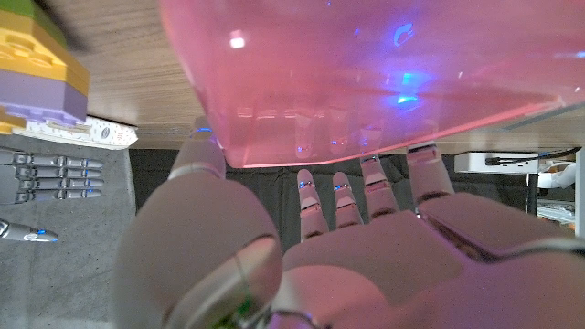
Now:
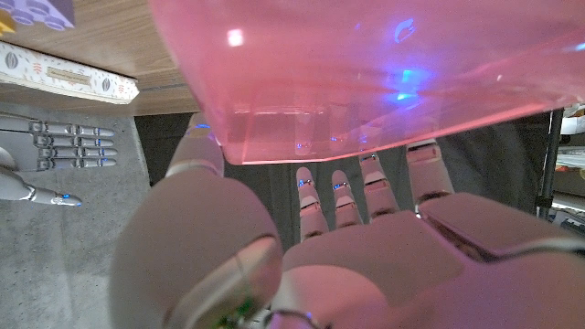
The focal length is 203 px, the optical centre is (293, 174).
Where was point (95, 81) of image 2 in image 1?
[95, 130]
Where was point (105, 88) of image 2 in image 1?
[104, 136]
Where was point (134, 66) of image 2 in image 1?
[136, 117]
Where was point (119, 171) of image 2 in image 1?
[104, 201]
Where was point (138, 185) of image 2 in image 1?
[123, 217]
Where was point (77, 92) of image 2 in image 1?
[75, 140]
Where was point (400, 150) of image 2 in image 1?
hidden
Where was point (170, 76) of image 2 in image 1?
[170, 127]
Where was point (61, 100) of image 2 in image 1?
hidden
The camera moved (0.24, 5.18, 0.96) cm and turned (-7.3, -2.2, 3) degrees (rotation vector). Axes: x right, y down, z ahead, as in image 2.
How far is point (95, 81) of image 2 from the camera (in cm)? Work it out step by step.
Same point in image 1: (95, 130)
Lens distortion: small, but non-square pixels can throw off triangulation
Depth by eye ≈ 36.9 cm
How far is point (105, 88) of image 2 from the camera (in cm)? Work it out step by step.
Same point in image 1: (104, 136)
Lens distortion: small, but non-square pixels can throw off triangulation
Depth by eye ≈ 38.4 cm
